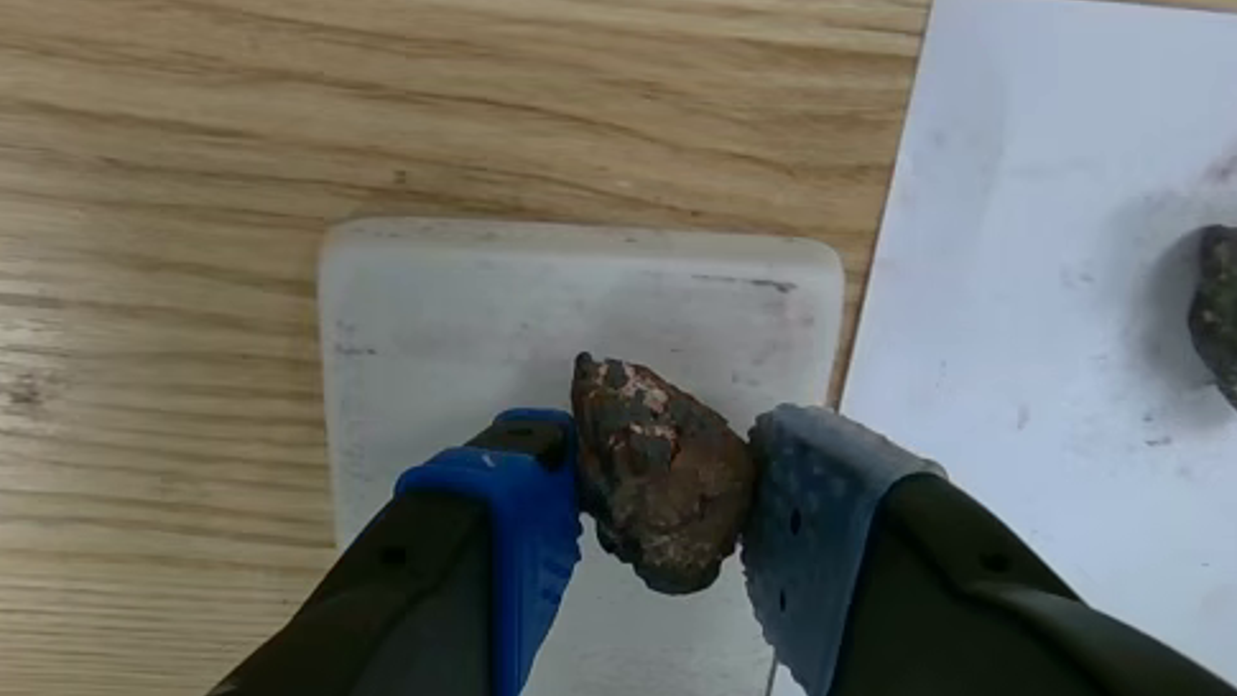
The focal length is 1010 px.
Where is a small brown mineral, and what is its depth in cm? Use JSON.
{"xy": [659, 475], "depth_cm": 12.7}
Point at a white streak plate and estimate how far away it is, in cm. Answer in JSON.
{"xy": [521, 340], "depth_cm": 11.7}
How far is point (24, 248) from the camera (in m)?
0.123
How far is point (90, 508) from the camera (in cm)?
14.2
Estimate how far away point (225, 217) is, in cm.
12.3
